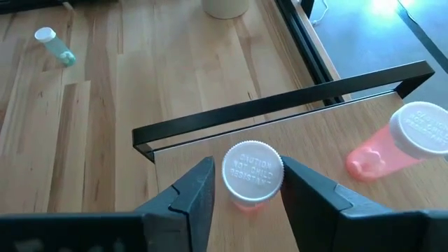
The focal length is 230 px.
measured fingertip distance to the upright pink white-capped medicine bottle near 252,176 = 1.6 cm
